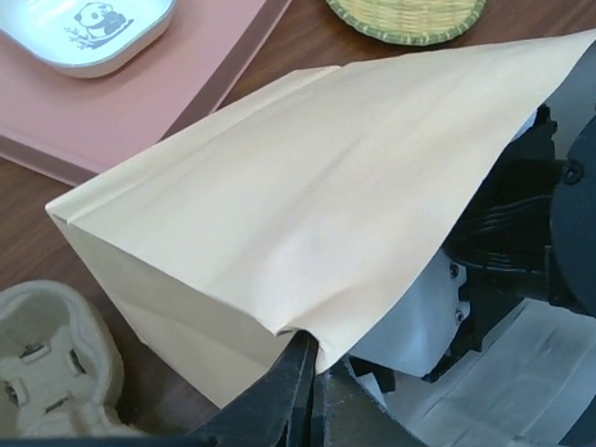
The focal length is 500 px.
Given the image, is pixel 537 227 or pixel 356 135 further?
pixel 356 135

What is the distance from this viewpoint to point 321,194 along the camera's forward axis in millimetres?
171

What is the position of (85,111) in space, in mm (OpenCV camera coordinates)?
(-186, -98, 466)

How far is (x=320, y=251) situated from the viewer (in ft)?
0.489

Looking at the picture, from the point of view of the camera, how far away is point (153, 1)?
494 mm

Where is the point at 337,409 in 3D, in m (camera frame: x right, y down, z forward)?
(0.007, 0.033, 0.086)

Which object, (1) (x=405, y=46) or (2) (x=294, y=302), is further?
(1) (x=405, y=46)

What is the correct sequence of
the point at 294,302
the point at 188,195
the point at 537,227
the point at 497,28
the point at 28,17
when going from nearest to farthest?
1. the point at 294,302
2. the point at 537,227
3. the point at 188,195
4. the point at 28,17
5. the point at 497,28

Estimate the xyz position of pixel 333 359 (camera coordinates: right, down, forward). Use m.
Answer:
(0.008, 0.031, 0.114)

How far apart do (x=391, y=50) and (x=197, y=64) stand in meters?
0.195

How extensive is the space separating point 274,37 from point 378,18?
10.9cm

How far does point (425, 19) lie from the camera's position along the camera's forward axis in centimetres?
52.6

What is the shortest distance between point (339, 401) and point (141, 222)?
0.137 metres

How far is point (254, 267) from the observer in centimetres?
15.4

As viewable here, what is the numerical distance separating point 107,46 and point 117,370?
30.0 centimetres

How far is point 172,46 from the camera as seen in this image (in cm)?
49.8

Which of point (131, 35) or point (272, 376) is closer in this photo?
point (272, 376)

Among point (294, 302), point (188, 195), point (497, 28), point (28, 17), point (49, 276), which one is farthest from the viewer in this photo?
point (497, 28)

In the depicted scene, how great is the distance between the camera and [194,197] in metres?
0.205

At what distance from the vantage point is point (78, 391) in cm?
35.2

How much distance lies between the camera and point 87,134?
45.6 cm

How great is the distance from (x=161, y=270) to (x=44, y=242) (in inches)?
11.74

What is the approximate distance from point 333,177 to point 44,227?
34.1 centimetres
